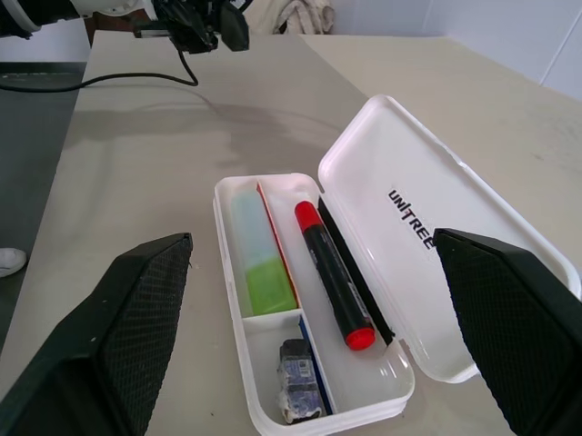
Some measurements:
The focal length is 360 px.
Q: Grasp planning: width of the red marker?
A: About 1.8 centimetres.
Q: I'd like the distance from the camera to the red marker.
A: Around 24.2 centimetres.
